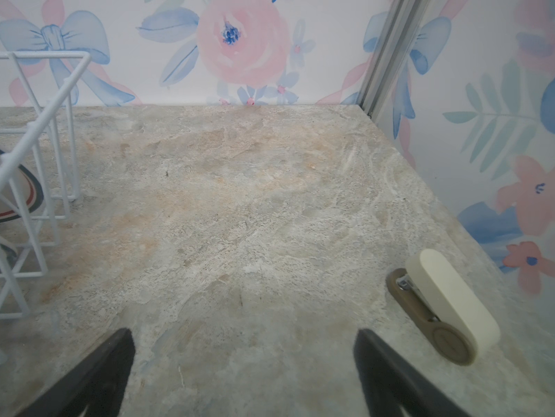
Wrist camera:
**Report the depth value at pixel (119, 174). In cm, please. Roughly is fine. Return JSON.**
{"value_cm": 24}

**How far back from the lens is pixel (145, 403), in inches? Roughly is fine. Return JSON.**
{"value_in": 5}

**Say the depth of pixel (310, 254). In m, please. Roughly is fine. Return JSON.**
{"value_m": 0.21}

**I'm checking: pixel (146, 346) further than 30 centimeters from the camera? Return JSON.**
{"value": false}

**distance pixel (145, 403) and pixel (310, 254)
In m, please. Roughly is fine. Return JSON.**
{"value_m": 0.15}

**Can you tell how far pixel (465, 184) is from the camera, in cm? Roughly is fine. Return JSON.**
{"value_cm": 33}

